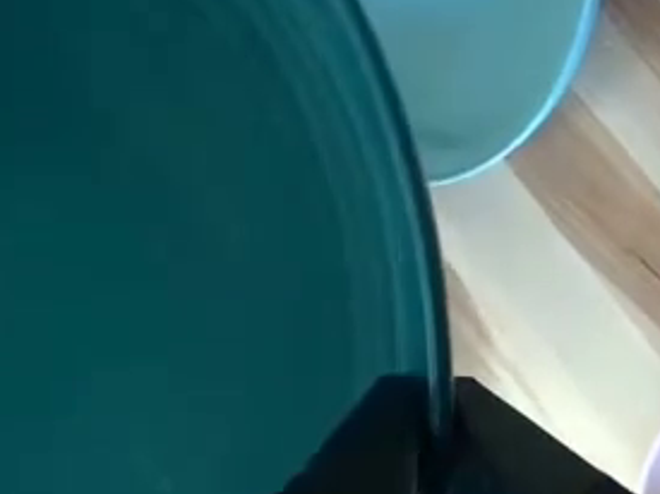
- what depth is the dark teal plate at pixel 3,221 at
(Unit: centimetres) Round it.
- I'd say 15 centimetres.
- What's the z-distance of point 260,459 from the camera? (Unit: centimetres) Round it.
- Roughly 13 centimetres from the viewpoint.
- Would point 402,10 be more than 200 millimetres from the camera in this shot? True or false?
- true
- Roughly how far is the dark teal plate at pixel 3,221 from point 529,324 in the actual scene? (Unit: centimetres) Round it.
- Approximately 24 centimetres.
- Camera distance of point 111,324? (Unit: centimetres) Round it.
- Close to 14 centimetres.
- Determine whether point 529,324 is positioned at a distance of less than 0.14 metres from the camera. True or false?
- false
